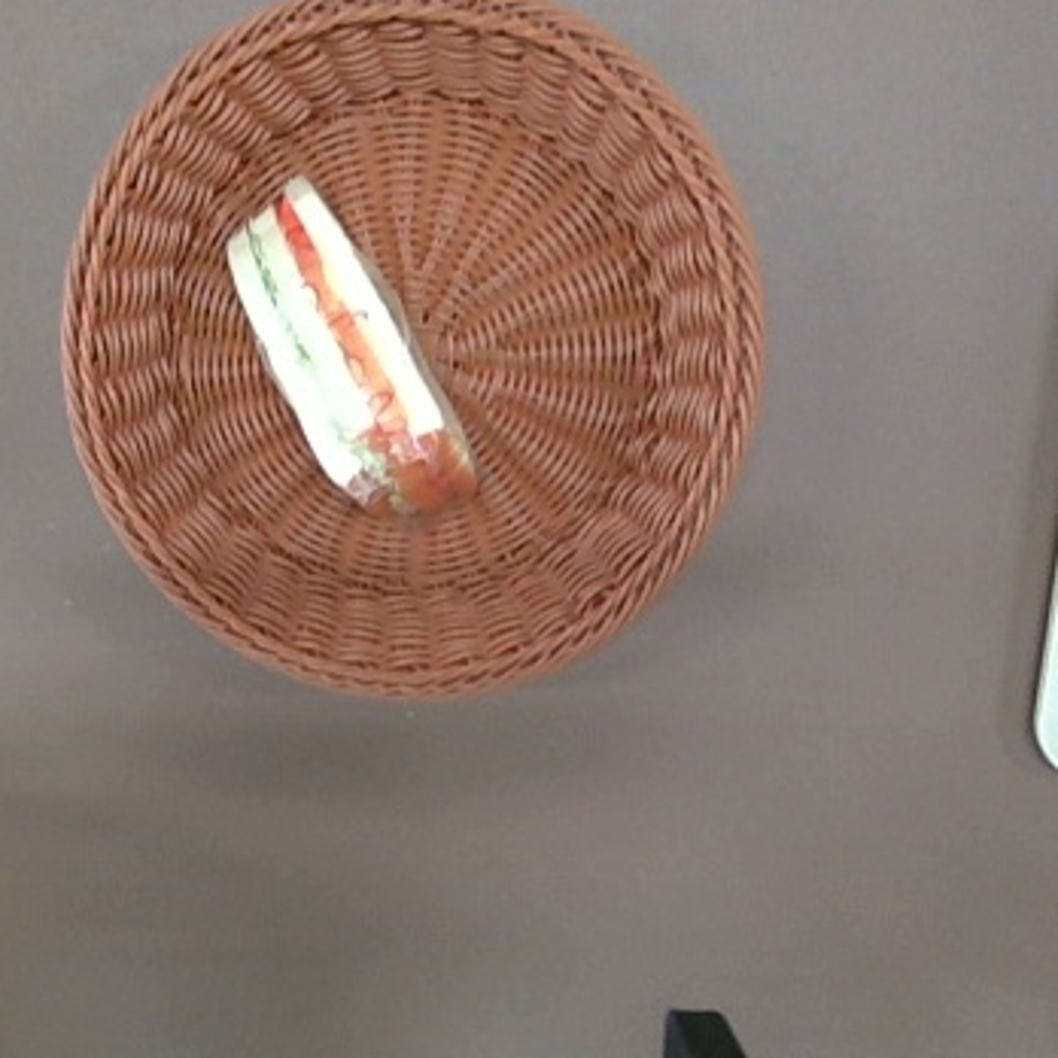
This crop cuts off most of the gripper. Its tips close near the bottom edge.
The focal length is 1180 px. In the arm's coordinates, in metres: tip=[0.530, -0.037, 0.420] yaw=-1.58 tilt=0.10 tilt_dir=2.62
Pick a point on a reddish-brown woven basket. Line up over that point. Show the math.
Reddish-brown woven basket: at (548, 217)
Where the gripper would land: (421, 548)
Offset right in the image ≈ 0.057 m
Offset up in the image ≈ 0.148 m
Image right, in the arm's axes = (cos(yaw), sin(yaw)) = (cos(-1.58), sin(-1.58)) = (-0.009, -1.000)
Image up, in the arm's axes = (-sin(yaw), cos(yaw)) = (1.000, -0.009)
Move = offset right × image right + offset up × image up = 0.057 × (-0.009, -1.000) + 0.148 × (1.000, -0.009) = (0.147, -0.058) m
New position = tip + move = (0.530, -0.037) + (0.147, -0.058) = (0.677, -0.095) m
Distance to move = √(0.147² + (-0.058)²) = 0.158 m
Lined up before the move (within 0.02 m)? 0.158 ≥ 0.02, so no
